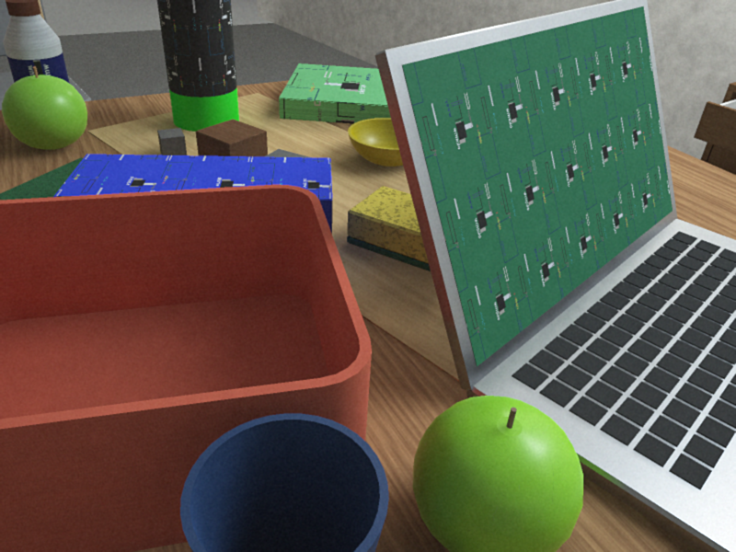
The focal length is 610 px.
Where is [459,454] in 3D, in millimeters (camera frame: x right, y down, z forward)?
(38, 74, 249)

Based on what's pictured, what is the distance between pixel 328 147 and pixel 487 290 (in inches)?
14.24

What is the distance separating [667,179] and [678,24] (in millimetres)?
2278

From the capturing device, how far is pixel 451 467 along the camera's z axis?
0.249m

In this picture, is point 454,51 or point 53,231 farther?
point 53,231

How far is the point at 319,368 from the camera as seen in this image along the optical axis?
37.4cm

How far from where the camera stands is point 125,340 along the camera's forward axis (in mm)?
387

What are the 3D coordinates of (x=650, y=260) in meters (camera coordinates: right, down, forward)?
(0.224, -0.012, 0.481)

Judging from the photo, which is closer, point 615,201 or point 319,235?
point 319,235

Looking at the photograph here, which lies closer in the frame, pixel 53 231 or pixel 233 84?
pixel 53 231

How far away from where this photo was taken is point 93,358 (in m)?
0.372

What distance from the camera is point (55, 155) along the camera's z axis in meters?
0.620

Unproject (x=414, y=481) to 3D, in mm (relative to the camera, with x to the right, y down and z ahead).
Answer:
(21, 91, 270)

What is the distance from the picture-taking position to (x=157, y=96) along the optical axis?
0.788 metres

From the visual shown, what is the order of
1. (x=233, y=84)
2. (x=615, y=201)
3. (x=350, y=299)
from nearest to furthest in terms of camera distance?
1. (x=350, y=299)
2. (x=615, y=201)
3. (x=233, y=84)

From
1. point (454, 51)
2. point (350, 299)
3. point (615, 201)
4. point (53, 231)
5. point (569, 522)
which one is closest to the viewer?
point (569, 522)

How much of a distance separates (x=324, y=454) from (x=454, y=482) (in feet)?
0.182

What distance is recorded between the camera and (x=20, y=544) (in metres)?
0.254

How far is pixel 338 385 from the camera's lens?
0.246 m

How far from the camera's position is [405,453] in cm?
32.7

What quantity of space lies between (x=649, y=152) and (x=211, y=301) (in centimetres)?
37.5

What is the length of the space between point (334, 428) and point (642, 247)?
1.220 ft

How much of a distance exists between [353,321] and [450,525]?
3.77 inches
